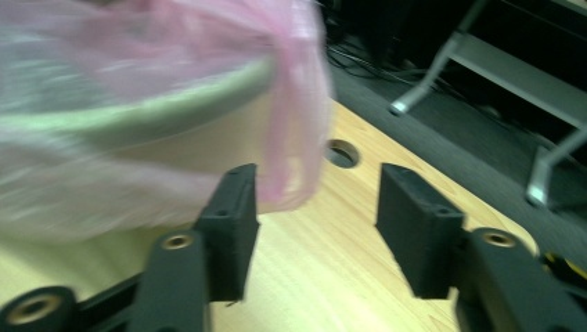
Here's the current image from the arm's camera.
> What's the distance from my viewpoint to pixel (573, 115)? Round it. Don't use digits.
one hundred forty-seven centimetres
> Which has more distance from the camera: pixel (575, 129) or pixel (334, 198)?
pixel (575, 129)
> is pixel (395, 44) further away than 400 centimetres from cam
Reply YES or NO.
NO
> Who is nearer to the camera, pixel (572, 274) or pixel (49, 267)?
pixel (49, 267)
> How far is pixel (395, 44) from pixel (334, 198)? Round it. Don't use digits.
one hundred forty-eight centimetres
